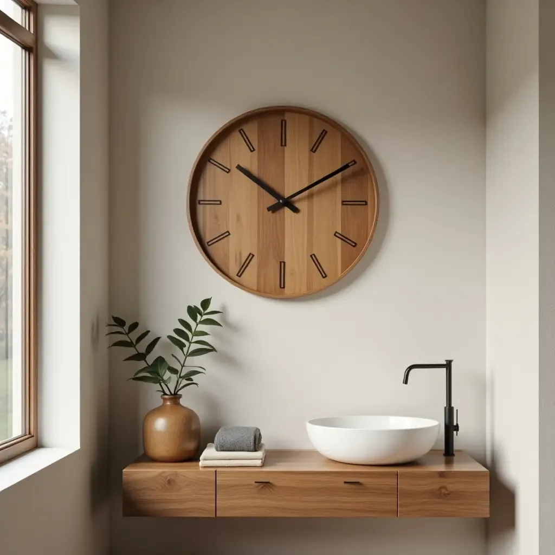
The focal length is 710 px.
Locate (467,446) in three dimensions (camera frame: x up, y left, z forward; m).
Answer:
(-0.64, -0.72, 2.72)

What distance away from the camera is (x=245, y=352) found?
108 inches

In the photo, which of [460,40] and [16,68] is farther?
[460,40]

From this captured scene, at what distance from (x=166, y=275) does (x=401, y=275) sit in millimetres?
907

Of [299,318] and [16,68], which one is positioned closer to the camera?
[16,68]

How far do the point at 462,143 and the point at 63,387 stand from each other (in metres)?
1.72

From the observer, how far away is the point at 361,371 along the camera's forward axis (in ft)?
8.98

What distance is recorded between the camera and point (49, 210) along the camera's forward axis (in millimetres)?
2375

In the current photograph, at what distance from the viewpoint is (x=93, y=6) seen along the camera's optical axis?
2.56 meters

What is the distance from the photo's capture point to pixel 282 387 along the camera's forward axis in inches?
108

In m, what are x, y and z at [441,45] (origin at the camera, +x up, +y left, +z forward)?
(0.90, -0.63, 2.76)

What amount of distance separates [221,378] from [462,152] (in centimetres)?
127

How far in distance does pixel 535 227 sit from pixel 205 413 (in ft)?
4.51

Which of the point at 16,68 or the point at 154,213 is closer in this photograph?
the point at 16,68

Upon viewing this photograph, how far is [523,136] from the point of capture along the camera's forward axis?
7.64ft

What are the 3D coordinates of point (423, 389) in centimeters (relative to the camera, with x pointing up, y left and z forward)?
(-43, -56, 273)

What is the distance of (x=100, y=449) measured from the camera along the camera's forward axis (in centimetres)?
263

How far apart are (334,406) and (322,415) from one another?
55mm

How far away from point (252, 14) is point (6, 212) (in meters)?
1.26

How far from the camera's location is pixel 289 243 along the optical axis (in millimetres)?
2742

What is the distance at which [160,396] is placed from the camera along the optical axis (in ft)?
8.79
